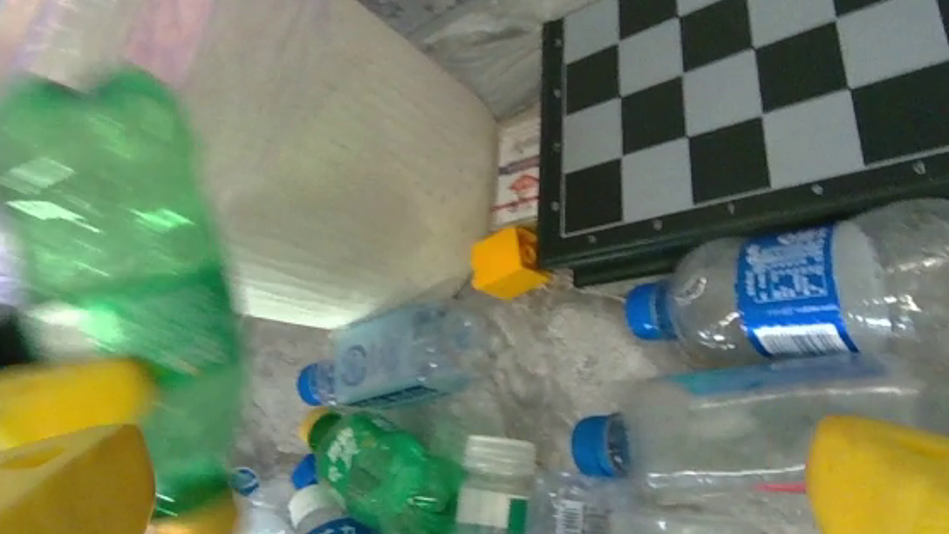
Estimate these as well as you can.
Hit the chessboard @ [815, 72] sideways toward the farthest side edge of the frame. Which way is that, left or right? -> left
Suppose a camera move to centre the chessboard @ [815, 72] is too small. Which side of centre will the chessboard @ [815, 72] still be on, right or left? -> right
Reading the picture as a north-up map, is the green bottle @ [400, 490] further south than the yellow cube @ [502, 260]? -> yes
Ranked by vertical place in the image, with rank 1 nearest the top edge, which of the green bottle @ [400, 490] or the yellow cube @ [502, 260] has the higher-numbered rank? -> the green bottle
